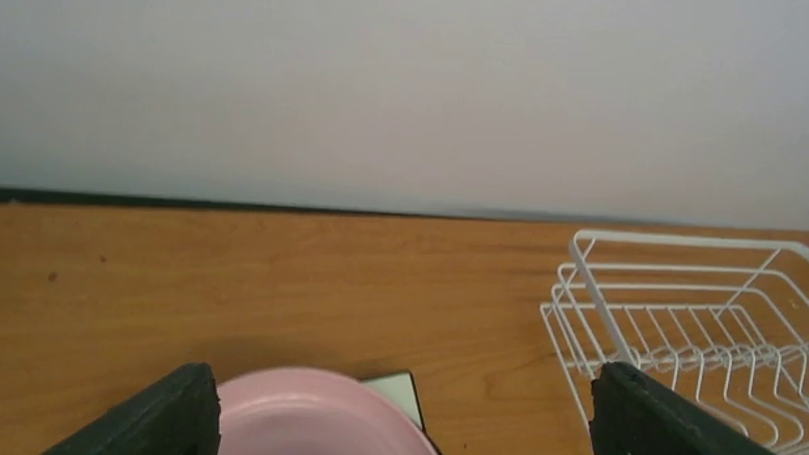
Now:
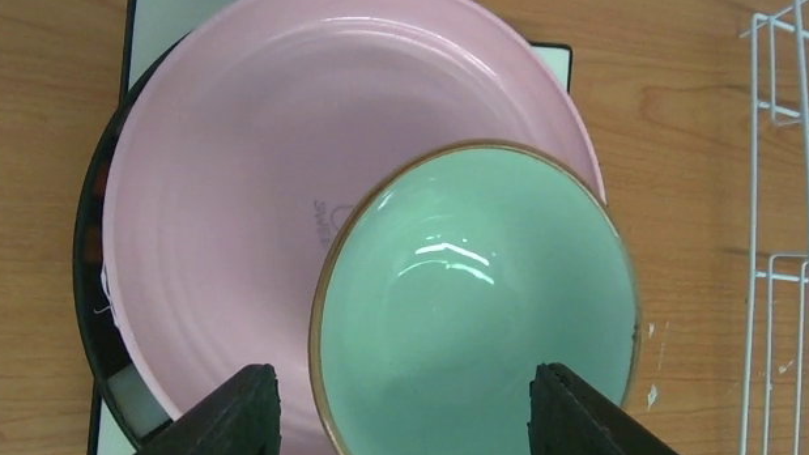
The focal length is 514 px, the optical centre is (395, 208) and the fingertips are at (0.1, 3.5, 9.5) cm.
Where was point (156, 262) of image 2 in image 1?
out of view
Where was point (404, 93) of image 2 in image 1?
[295, 440]
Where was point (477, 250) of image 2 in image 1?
out of view
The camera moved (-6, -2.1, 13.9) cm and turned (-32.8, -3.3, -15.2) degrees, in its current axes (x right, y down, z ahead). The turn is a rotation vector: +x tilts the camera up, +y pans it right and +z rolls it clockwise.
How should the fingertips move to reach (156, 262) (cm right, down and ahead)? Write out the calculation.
Match in image 1: out of view, so can't triangulate
Estimated depth: about 17.5 cm
Right of the camera = (x - centre x) * depth / focal length = (156 - 395) * 17.5 / 514 = -8.1 cm
Down from the camera = (y - centre y) * depth / focal length = (262 - 208) * 17.5 / 514 = 1.8 cm
Offset = (right, down, depth) - fingertips = (-8.1, 1.8, 17.5) - (0.1, 3.5, 9.5) = (-8.2, -1.7, 8.0) cm
Would the fingertips close on that exact spot? no
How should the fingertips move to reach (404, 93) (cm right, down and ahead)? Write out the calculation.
Match in image 1: (295, 440)
Lens distortion: small
With the camera's turn undone = (295, 440) rotated by (32.8, 3.3, 15.2) degrees = (317, 106)
Parallax in x = 317 - 404 = -87 px
Pixels from centre = 317 - 395 = -78 px
Depth = (focal length * move right - pixels from centre * move ahead) / parallax = (514 * (-6) - (-78) * 13.9) / (-87) = (-3084 - (-1084.2)) / (-87) = -1999.8 / (-87) = 23.0 cm
Right of the camera = (x - centre x) * depth / focal length = (404 - 395) * 23.0 / 514 = 0.4 cm
Down from the camera = (y - centre y) * depth / focal length = (93 - 208) * 23.0 / 514 = -5.1 cm
Offset = (right, down, depth) - fingertips = (0.4, -5.1, 23.0) - (0.1, 3.5, 9.5) = (0.3, -8.6, 13.5) cm
Would the fingertips close on that exact spot? no
